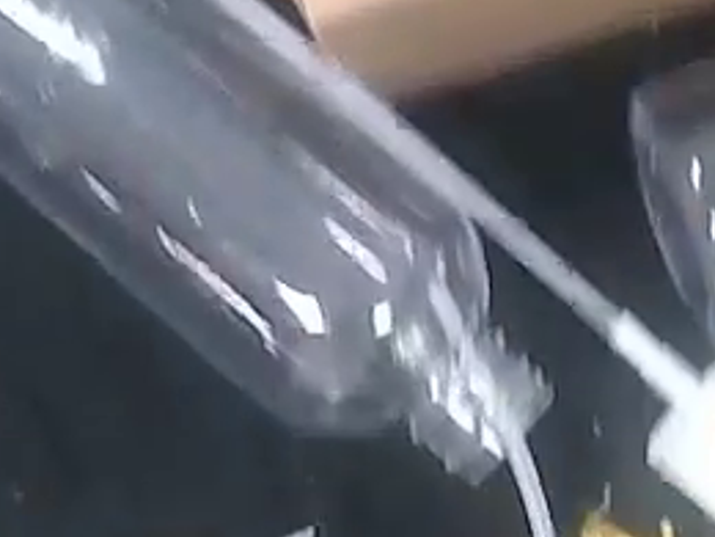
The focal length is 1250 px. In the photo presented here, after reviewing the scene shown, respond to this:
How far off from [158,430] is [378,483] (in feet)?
0.133

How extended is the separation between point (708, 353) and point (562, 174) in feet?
0.129

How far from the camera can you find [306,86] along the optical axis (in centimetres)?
19.9

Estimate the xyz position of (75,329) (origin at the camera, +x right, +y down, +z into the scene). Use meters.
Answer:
(-0.050, 0.011, 0.228)

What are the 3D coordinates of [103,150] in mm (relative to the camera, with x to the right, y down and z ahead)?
(-39, -18, 201)

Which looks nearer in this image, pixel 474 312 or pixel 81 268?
pixel 474 312

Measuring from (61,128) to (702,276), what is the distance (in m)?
0.104

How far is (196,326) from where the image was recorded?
0.211 meters

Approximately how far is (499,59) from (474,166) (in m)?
0.019

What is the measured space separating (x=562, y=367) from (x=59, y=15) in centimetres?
9.9

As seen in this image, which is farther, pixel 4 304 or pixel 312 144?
pixel 4 304

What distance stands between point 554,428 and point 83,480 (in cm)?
8.4

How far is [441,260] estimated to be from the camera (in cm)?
19.2

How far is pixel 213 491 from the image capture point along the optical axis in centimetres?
21.9

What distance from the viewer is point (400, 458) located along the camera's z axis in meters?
0.213

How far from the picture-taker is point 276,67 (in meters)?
0.199

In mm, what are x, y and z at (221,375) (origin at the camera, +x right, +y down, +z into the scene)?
(-24, 19, 221)

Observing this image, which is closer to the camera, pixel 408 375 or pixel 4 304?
pixel 408 375

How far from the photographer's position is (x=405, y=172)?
0.647 feet

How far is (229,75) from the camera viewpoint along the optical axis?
0.196 meters

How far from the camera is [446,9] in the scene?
175 millimetres
